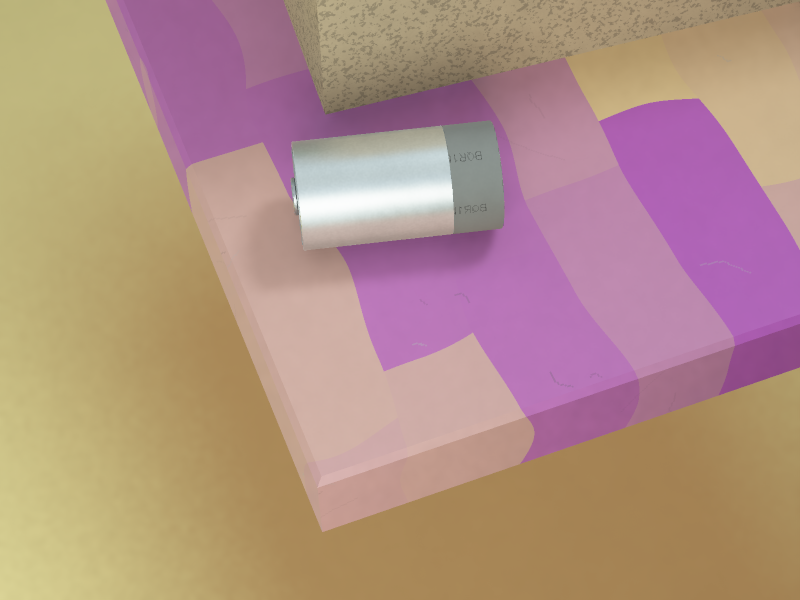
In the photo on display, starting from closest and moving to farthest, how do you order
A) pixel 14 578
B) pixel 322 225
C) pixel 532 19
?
pixel 322 225 → pixel 532 19 → pixel 14 578

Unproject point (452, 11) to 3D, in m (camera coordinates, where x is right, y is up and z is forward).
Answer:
(0.016, 0.090, 0.606)

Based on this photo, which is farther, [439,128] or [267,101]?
[267,101]

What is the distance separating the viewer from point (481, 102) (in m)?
0.628

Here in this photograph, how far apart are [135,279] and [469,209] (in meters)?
0.992

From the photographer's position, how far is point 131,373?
1.489 metres

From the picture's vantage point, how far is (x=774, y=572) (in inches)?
54.35

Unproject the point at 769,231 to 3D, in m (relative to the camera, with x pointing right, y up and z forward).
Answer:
(0.113, 0.021, 0.596)

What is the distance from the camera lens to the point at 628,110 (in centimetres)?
62.5

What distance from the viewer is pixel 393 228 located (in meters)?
0.578

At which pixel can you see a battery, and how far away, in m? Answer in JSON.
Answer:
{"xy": [397, 185], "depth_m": 0.571}

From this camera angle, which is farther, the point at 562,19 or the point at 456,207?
the point at 562,19

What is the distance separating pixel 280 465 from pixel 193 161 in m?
0.840

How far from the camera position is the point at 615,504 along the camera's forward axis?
1415mm

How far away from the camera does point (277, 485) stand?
1.430 m

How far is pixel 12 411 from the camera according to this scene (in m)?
1.471

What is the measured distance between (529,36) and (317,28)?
2.88 inches
